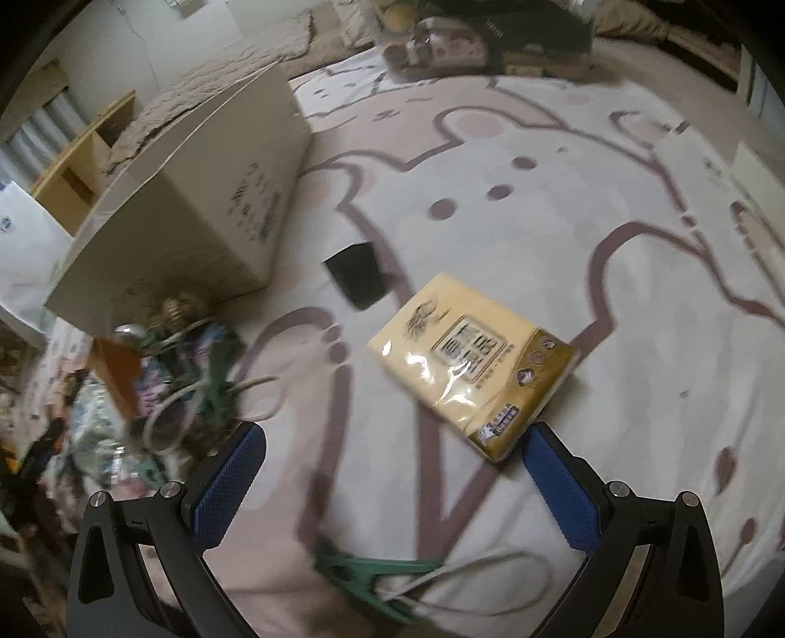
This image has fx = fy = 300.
Is the arm more likely to bump nearby things while moving the yellow tissue pack than while moving the black square? Answer: yes
Would recording the width of the black square in place of the width of the yellow tissue pack overestimate or underestimate the true width of the yellow tissue pack? Answer: underestimate
If the yellow tissue pack is ranked as less distant from the camera than the black square, is that ranking wrong or correct? Answer: correct
With fake shallow focus locked on the nearest part of the scene, which of the yellow tissue pack or the black square would look crisper? Answer: the yellow tissue pack
